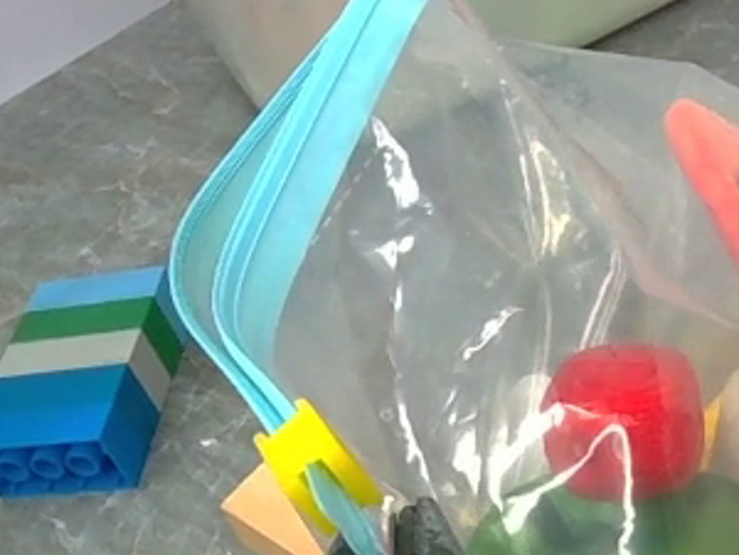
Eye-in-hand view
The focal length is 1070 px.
Operator: Check whether the small red fruit at (624, 423) lies at a greater depth than the yellow slider at (314, 457). (yes/no)
Robot: yes
Operator: farther from camera: the point at (624, 361) than the point at (144, 8)? (yes/no)
Robot: no
Operator: Estimate the camera's range to the point at (557, 506).
Robot: about 7.0 in
Operator: is the point at (673, 393) further away than 3 in from cam
(yes/no)
Robot: yes
Operator: Work out how far the small red fruit at (624, 423) is from the point at (624, 361).
Robot: about 0.5 in
Operator: Is the point at (173, 346) farther from the camera than the point at (548, 511), or is it the other way around?
Robot: the point at (173, 346)
Operator: 4 in: is the point at (479, 425) farther than that from the camera? (yes/no)
Robot: yes
Operator: Work out how far the point at (144, 8) is from the yellow slider at (314, 457).
Robot: about 28.5 in
